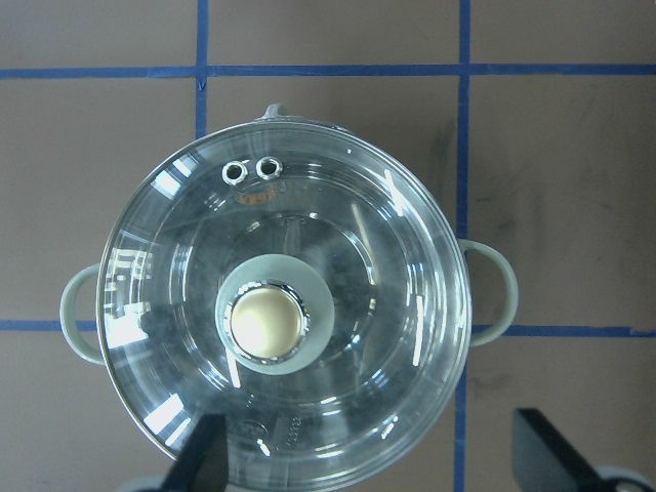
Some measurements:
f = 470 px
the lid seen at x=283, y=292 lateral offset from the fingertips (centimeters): left 3.7
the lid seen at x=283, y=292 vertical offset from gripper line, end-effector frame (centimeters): up 2.6
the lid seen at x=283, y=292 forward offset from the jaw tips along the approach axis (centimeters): 9.2
